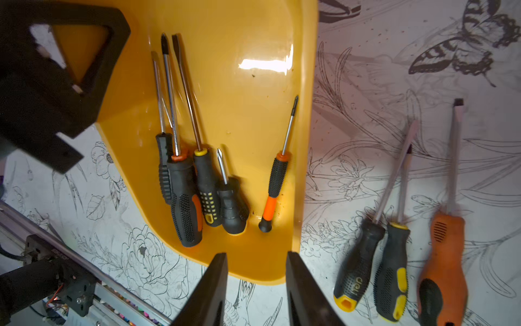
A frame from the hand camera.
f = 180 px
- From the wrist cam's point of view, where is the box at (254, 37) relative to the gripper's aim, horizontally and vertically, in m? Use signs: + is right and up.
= -0.003, 0.104
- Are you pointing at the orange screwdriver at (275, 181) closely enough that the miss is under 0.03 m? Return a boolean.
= True
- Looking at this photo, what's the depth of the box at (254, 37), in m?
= 0.140
